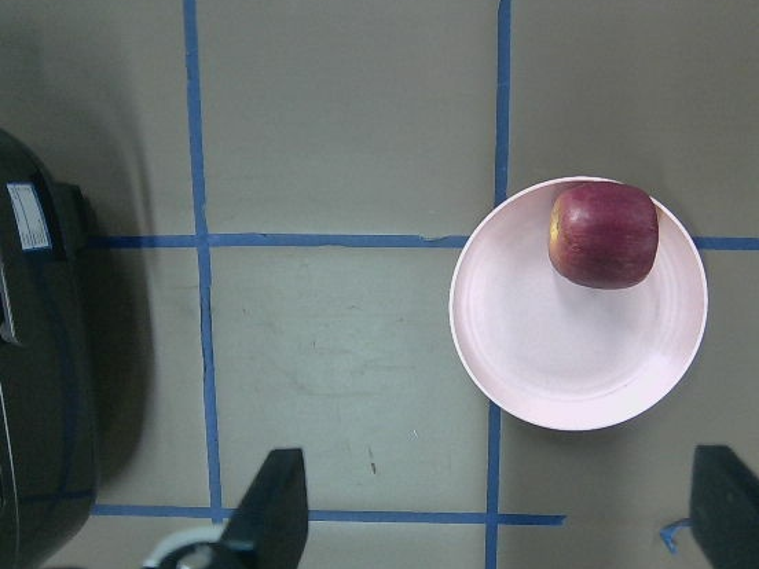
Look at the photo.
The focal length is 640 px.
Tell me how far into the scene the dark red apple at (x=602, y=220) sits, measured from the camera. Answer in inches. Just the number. 17.0
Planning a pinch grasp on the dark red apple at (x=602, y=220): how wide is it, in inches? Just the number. 2.9
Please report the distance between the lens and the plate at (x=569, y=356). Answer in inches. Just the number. 20.6
